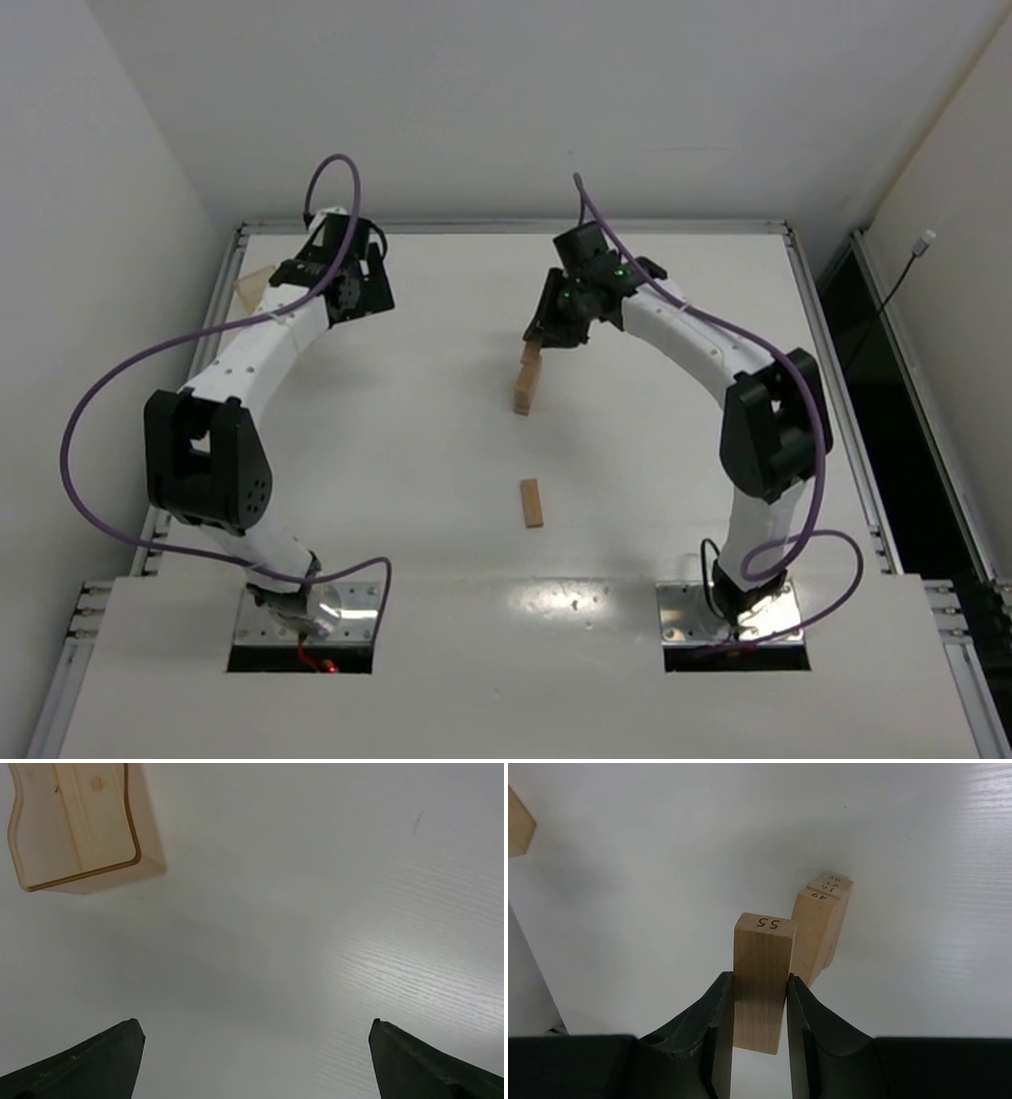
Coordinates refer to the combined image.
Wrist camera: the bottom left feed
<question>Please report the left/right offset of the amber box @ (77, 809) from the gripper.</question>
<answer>13.9cm to the left</answer>
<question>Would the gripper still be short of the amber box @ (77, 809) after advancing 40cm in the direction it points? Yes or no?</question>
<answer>no</answer>
